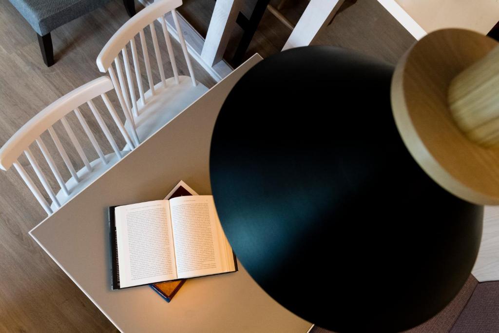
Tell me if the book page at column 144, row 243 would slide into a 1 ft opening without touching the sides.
Yes
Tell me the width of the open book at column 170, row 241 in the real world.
It's about 1.0 ft across.
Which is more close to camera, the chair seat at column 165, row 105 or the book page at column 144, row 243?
It looks like the book page is nearer.
